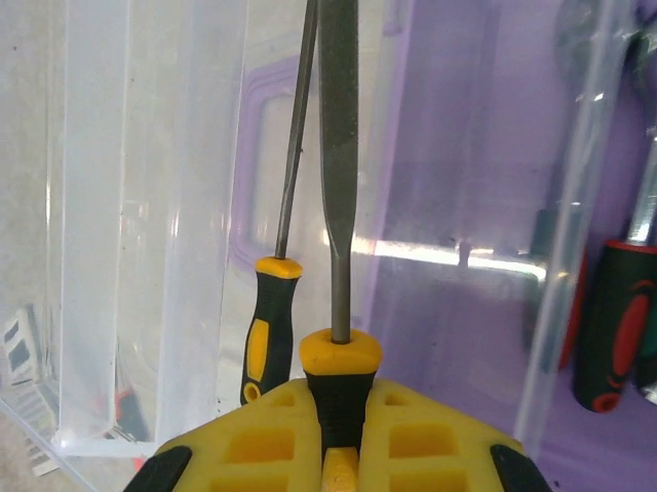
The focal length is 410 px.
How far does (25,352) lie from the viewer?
1.396 ft

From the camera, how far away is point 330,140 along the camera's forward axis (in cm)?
8.2

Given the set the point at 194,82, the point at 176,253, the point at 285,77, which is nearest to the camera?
the point at 285,77

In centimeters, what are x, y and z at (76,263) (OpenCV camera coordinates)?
(-24.1, 1.3, 38.2)

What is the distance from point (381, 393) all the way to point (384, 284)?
132mm

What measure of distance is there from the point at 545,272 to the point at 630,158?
0.053 m

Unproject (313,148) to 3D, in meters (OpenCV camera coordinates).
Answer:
(-0.009, -0.058, 0.229)

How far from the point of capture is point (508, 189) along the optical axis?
176 millimetres

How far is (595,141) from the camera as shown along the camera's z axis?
15.8 cm

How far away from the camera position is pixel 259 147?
0.251 meters

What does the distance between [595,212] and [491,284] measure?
5.1cm

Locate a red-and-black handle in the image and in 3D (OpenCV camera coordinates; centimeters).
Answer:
[606, 318], at (10.2, 2.5, 14.6)

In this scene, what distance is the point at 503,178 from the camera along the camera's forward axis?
177mm

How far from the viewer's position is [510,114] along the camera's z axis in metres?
0.174

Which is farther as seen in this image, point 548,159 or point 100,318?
point 100,318

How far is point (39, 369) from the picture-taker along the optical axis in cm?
41.2

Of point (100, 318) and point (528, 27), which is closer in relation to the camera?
point (528, 27)

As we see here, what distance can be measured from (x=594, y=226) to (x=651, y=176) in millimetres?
25
